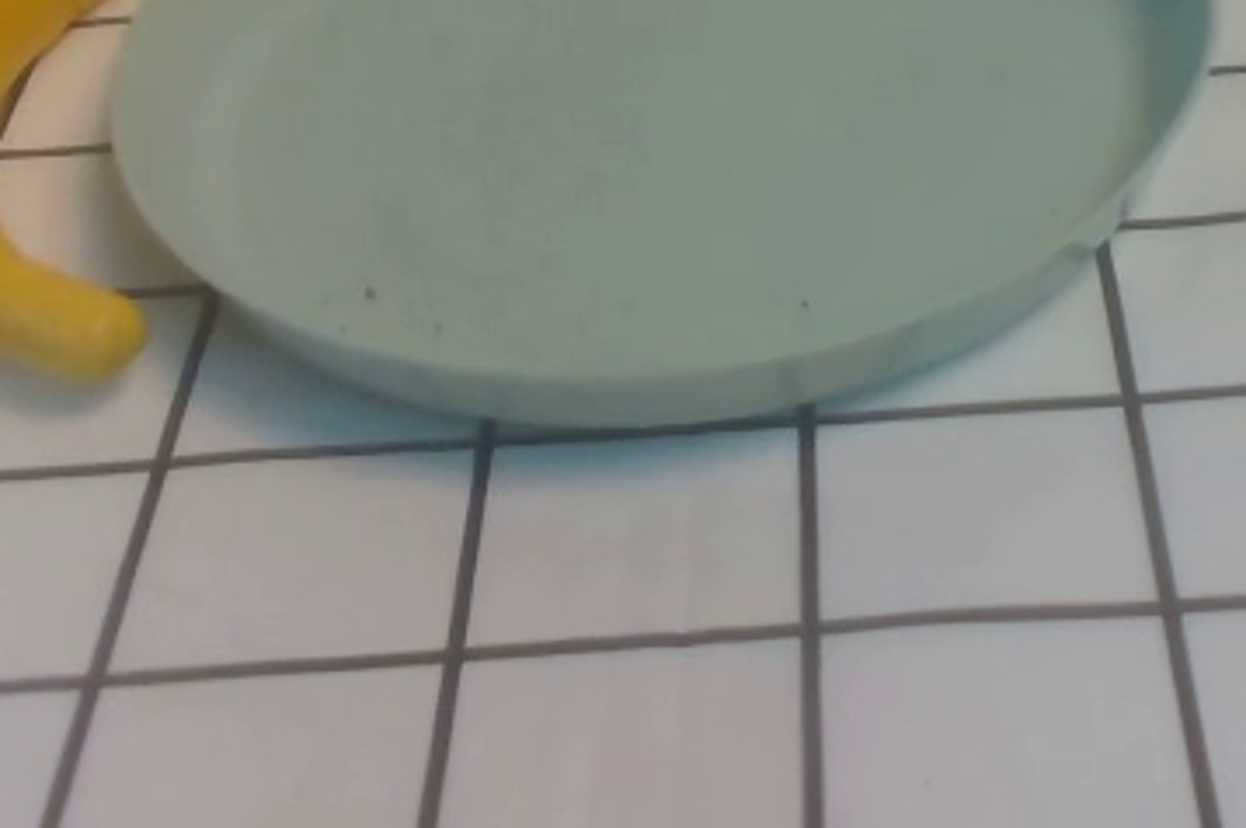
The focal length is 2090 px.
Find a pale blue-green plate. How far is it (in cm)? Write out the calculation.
Pixel: (659, 85)
Opposite edges: (115, 141), (1210, 31)
Span in the image = √((1210 - 115)² + (141 - 31)²) = 1101 px
Real span ≈ 18.2 cm
Depth = focal length × real span / span in the image = 2090 × 18.2 / 1101 = 34.5 cm
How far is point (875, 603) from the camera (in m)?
0.285
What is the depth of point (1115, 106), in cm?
35.9
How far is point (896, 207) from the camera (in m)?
0.343
